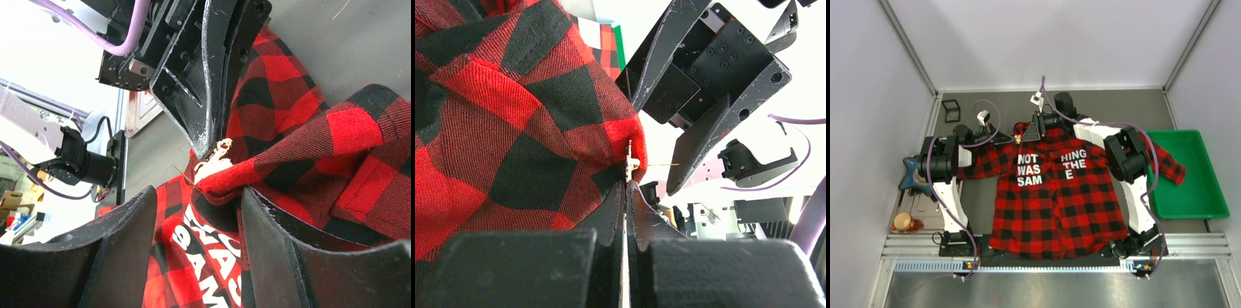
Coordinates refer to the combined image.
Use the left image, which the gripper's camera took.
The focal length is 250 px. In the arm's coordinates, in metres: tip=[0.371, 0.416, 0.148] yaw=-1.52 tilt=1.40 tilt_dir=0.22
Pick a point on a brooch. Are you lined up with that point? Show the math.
Brooch: pixel (215, 160)
Spot straight below the gripper: (199, 190)
Error right in the picture ≈ 0.010 m
Error up in the picture ≈ 0.018 m
Picture right, in the arm's axes = (cos(yaw), sin(yaw)) = (cos(-1.52), sin(-1.52)) = (0.051, -0.999)
Picture up, in the arm's axes = (-sin(yaw), cos(yaw)) = (0.999, 0.051)
Move = error right * picture right + error up * picture up = 0.010 * (0.051, -0.999) + 0.018 * (0.999, 0.051) = (0.018, -0.009) m
New position = tip + move = (0.371, 0.416) + (0.018, -0.009) = (0.389, 0.407) m
Distance to move = sqrt(0.018^2 + (-0.009)^2) = 0.02012 m
Lined up (within 0.02 m)? 0.02012 >= 0.02, so no
